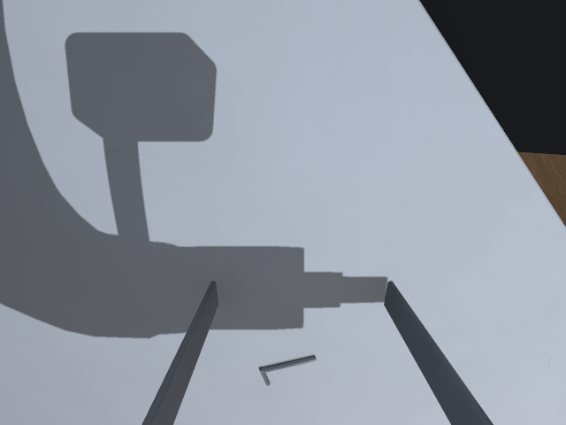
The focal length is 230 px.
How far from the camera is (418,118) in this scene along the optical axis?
11.5cm

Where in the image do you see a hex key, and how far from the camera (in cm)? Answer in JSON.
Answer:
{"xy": [284, 366], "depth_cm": 16.6}

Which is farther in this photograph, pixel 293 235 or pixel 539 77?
pixel 539 77

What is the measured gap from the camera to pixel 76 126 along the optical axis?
0.385 feet

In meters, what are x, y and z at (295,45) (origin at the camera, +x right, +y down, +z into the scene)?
(0.006, -0.078, 0.106)

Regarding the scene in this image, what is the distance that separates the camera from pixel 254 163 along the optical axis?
0.123 m

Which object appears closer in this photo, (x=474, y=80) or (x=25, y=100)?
(x=25, y=100)

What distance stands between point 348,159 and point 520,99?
1.980 ft

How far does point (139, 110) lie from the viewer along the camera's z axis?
0.115 meters

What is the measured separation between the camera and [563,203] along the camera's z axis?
33.16 inches

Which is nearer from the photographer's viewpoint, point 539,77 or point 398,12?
point 398,12

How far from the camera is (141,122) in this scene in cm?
11.7

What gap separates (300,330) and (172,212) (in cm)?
11.7

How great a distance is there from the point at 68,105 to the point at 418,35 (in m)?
0.173

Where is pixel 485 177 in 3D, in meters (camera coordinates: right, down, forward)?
(0.112, -0.019, 0.125)

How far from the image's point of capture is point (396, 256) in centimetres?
14.0

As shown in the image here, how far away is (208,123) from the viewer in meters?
0.117

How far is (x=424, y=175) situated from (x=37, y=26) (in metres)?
0.203
